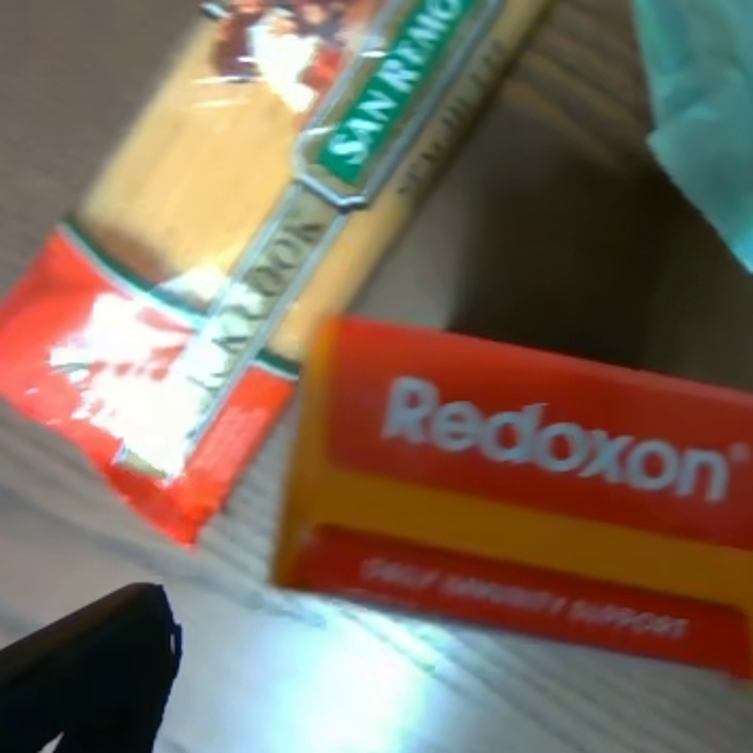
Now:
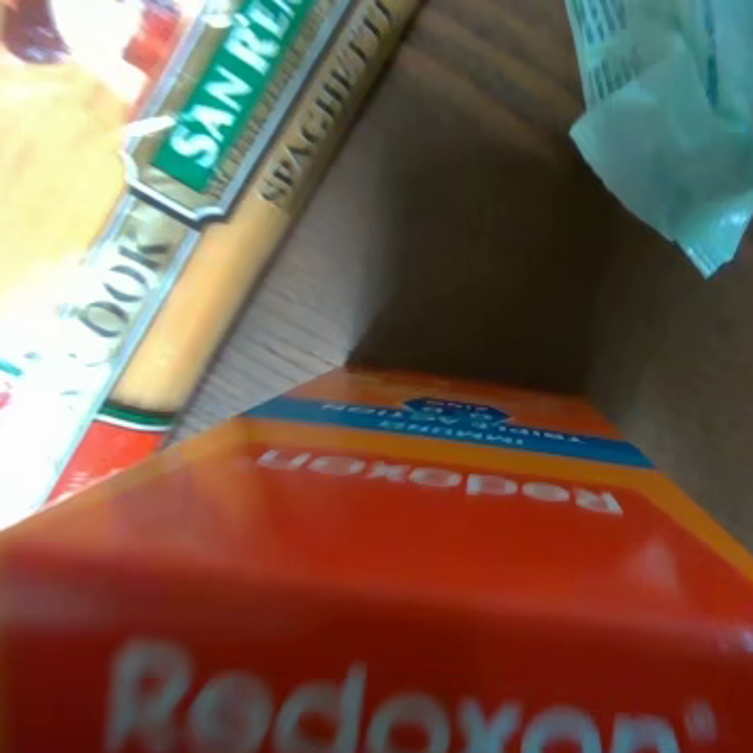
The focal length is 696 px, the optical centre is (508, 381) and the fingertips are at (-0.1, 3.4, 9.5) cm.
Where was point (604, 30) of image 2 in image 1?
[674, 66]
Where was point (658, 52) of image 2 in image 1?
[718, 81]
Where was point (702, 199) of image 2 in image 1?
[751, 202]
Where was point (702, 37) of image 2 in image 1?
out of view
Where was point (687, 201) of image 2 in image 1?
[739, 203]
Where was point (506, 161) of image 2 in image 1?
[585, 173]
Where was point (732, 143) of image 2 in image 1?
out of view
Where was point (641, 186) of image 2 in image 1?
[704, 186]
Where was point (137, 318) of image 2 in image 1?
[291, 283]
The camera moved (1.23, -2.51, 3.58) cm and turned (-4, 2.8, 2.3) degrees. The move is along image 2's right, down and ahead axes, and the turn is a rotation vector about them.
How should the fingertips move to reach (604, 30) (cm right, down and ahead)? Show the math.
Match in image 1: (674, 66)
Lens distortion: small
Corrected for the turn = (674, 66) rotated by (4, -2.8, -2.3) degrees = (630, 3)
Parallax in y = 3 - 30 = -27 px
Pixels from centre = 3 - 381 = -378 px
Depth = (focal length * move down - pixels from centre * move ahead) / parallax = (696 * (-2.51) - (-378) * 3.58) / (-27) = (-1746.96 - (-1353.24)) / (-27) = -393.72 / (-27) = 14.6 cm
Right of the camera = (x - centre x) * depth / focal length = (604 - 508) * 14.6 / 696 = 2.0 cm
Down from the camera = (y - centre y) * depth / focal length = (30 - 381) * 14.6 / 696 = -7.4 cm
Offset = (right, down, depth) - fingertips = (2.0, -7.4, 14.6) - (-0.1, 3.4, 9.5) = (2.1, -10.8, 5.1) cm
Between the fingers? no
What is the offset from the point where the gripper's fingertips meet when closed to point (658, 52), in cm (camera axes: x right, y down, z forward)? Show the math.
Match in image 1: (718, 81)
Lens distortion: small
Corrected for the turn = (718, 81) rotated by (4, -2.8, -2.3) degrees = (674, 18)
Parallax in y = 18 - 52 = -34 px
Pixels from centre = 18 - 381 = -363 px
Depth = (focal length * move down - pixels from centre * move ahead) / parallax = (696 * (-2.51) - (-363) * 3.58) / (-34) = (-1746.96 - (-1299.54)) / (-34) = -447.42 / (-34) = 13.2 cm
Right of the camera = (x - centre x) * depth / focal length = (658 - 508) * 13.2 / 696 = 2.8 cm
Down from the camera = (y - centre y) * depth / focal length = (52 - 381) * 13.2 / 696 = -6.2 cm
Offset = (right, down, depth) - fingertips = (2.8, -6.2, 13.2) - (-0.1, 3.4, 9.5) = (2.9, -9.6, 3.7) cm
Between the fingers? no
